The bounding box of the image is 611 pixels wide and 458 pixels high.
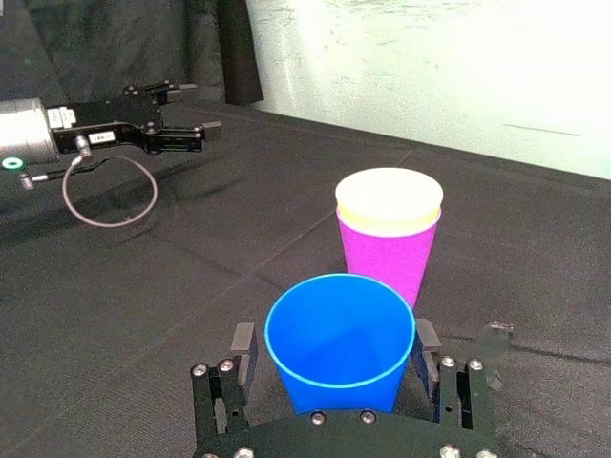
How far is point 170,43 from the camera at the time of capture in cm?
77.3

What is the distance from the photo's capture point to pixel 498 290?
0.923ft

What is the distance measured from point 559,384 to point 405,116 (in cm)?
70.4

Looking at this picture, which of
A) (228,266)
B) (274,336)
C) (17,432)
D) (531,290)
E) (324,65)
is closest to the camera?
(274,336)

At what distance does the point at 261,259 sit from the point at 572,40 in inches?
23.41

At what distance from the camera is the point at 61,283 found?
1.078ft

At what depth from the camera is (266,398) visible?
8.79 inches

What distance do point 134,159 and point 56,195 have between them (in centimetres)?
11.9

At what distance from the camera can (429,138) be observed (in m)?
0.812

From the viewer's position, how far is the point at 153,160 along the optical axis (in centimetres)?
55.2

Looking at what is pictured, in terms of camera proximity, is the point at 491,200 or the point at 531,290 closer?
the point at 531,290

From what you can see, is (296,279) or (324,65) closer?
(296,279)

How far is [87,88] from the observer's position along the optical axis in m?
0.699

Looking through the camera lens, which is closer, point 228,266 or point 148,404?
point 148,404

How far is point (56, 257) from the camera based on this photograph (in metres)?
0.363

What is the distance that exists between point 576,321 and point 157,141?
1.221ft

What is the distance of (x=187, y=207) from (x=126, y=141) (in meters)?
0.095

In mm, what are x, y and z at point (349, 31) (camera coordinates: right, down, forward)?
(89, -446, 820)

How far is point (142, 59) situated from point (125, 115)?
490 millimetres

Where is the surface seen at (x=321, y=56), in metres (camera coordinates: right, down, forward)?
(0.029, -0.430, 0.902)

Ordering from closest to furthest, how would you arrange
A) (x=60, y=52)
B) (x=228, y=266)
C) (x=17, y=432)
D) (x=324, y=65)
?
1. (x=17, y=432)
2. (x=228, y=266)
3. (x=60, y=52)
4. (x=324, y=65)

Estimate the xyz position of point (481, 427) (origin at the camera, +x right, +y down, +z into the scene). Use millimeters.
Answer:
(60, 67, 130)

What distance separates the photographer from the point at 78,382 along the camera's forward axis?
0.797ft
